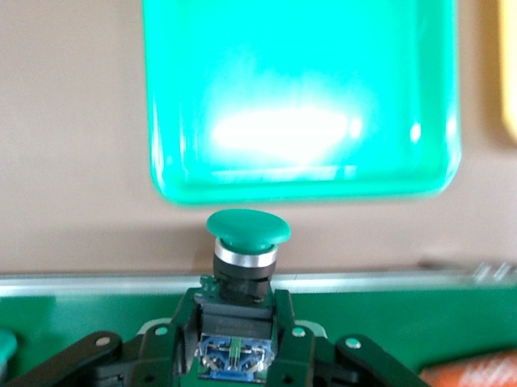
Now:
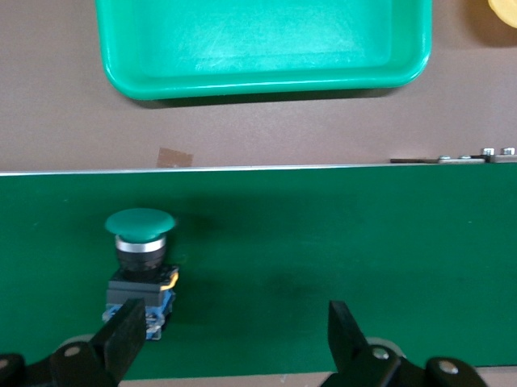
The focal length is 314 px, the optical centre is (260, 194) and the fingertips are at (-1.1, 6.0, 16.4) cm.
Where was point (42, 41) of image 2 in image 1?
[93, 146]
